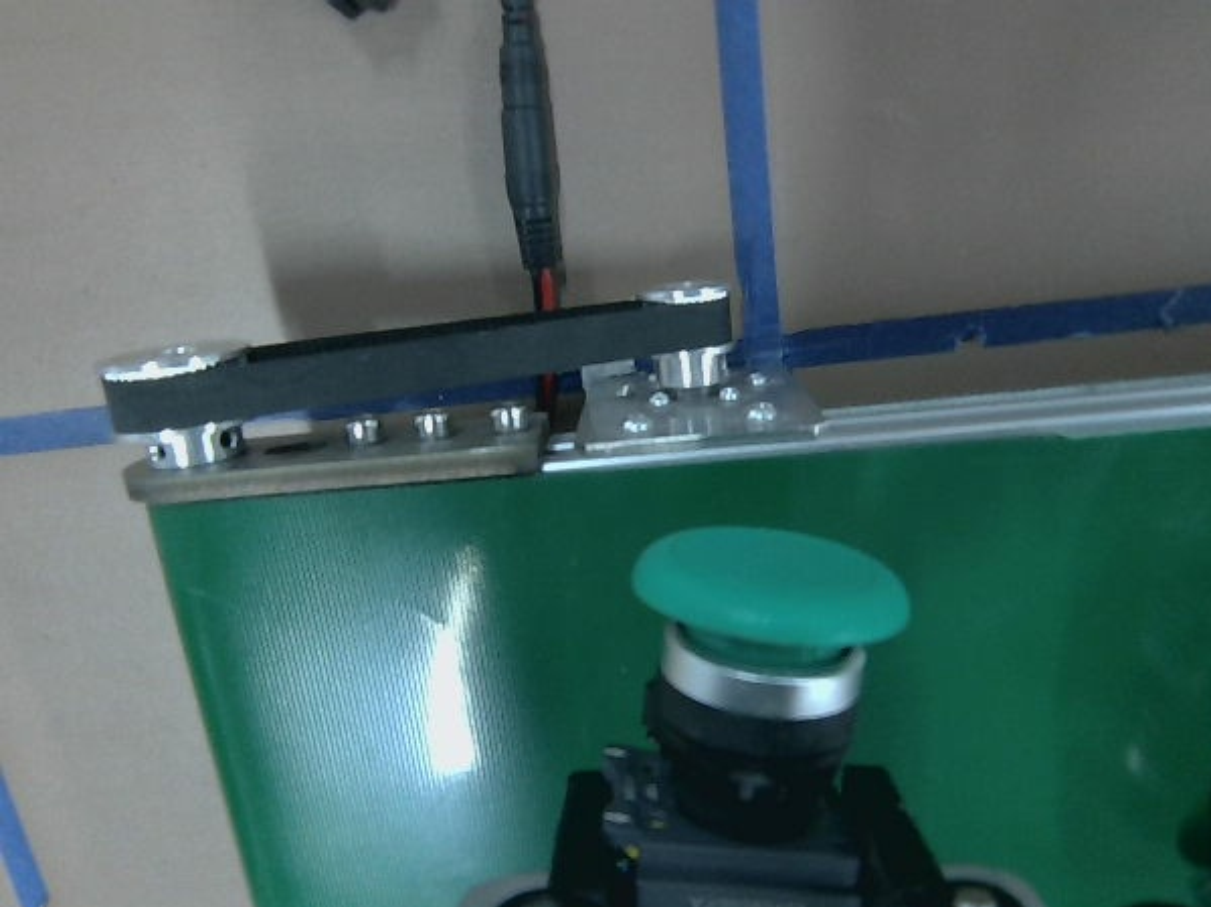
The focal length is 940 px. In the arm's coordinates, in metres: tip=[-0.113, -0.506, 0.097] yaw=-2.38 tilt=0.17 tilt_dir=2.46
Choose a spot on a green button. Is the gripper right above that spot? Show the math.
Green button: at (765, 596)
Going straight down, the gripper lands at: (725, 824)
Offset right in the picture ~ 0.004 m
Offset up in the picture ~ 0.050 m
Picture right, in the arm's axes = (cos(yaw), sin(yaw)) = (cos(-2.38), sin(-2.38)) = (-0.724, -0.690)
Picture up, in the arm's axes = (-sin(yaw), cos(yaw)) = (0.690, -0.724)
Move = offset right * picture right + offset up * picture up = 0.004 * (-0.724, -0.690) + 0.050 * (0.690, -0.724) = (0.032, -0.039) m
Goal = tip + move = (-0.113, -0.506) + (0.032, -0.039) = (-0.081, -0.545) m
Distance to move = sqrt(0.032**2 + (-0.039)**2) = 0.050 m
Lined up (within 0.02 m)? 0.050 >= 0.02, so no
